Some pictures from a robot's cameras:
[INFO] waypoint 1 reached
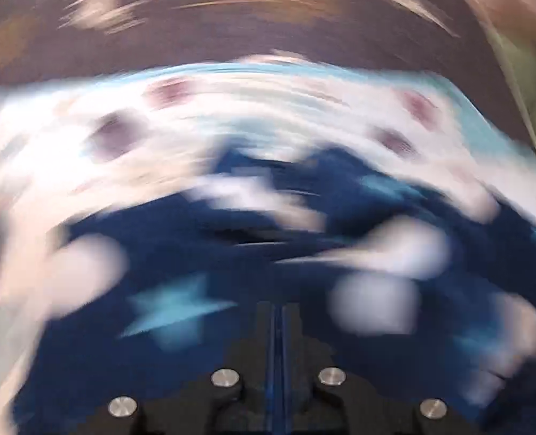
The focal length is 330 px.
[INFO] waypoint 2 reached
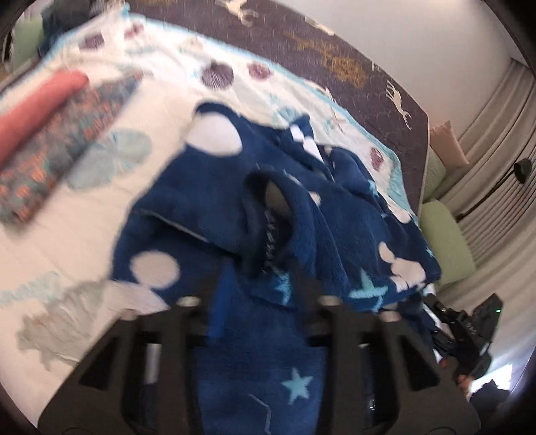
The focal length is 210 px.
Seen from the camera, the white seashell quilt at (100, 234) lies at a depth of 0.112m.
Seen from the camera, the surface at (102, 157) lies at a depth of 0.159m.
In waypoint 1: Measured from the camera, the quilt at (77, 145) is 0.526m away.
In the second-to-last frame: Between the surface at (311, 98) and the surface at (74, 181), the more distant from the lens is the surface at (311, 98).
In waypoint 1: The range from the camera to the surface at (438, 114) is 0.693m.
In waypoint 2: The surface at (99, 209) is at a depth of 0.124m.
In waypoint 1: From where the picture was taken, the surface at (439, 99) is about 0.709m away.
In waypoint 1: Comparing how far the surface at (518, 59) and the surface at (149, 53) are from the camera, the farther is the surface at (518, 59).
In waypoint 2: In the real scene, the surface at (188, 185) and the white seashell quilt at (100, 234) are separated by 0.076m, point to point.
